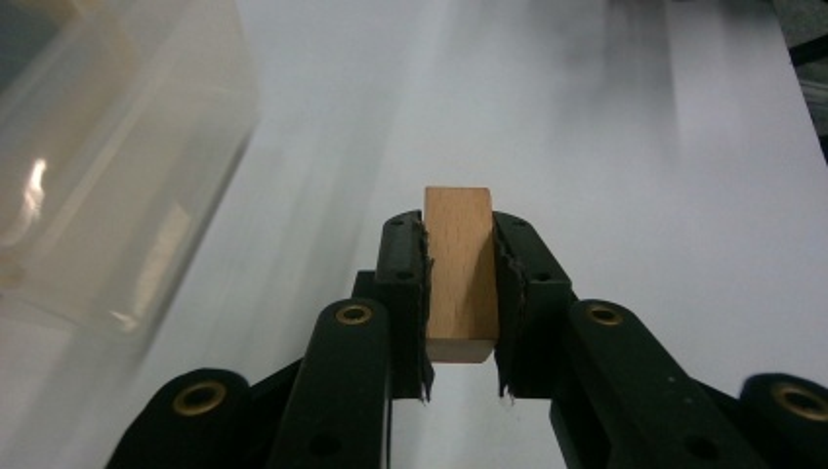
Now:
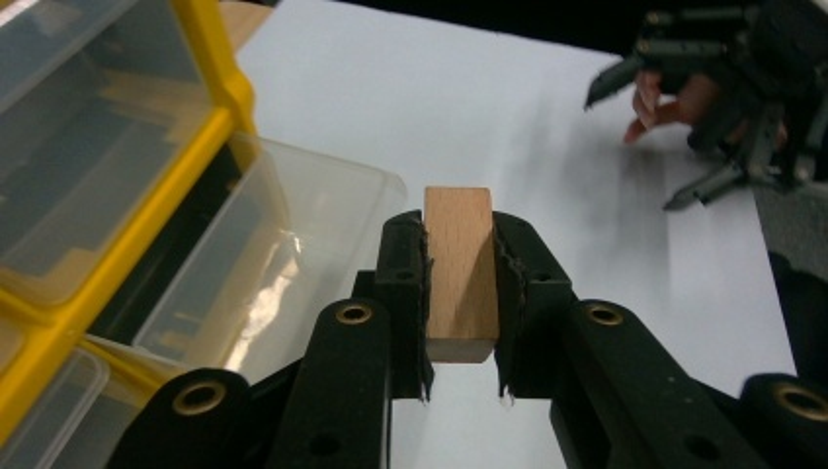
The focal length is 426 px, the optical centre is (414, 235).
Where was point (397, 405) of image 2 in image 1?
[291, 307]
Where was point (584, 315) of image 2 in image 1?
on the gripper
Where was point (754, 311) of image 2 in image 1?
[789, 159]
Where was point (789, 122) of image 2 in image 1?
out of view
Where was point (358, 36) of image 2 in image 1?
out of view
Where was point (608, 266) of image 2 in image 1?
[593, 113]
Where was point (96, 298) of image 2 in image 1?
out of view
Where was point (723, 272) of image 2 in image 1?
[746, 114]
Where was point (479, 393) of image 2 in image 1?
hidden
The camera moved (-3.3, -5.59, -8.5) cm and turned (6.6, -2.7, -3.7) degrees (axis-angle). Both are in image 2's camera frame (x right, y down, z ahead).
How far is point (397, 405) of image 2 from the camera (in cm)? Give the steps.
Match in image 1: (291, 307)
Lens distortion: small
Without the rotation = (291, 307) rotated by (-6.6, 2.7, 3.7) degrees = (304, 350)
Shift in x = 304 − 397 = -93 px
Pixels from centre = 304 − 414 = -110 px
Depth = (focal length × move right − pixels from centre × move ahead) ÷ shift = (426 × (-3.3) − (-110) × (-8.5)) ÷ (-93) = (-1405.8 − 935) ÷ (-93) = -2340.8 ÷ (-93) = 25.2 cm
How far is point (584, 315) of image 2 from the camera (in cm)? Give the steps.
Match in image 1: it moves with the camera, so can't triangulate
Estimated depth ≈ 7.0 cm
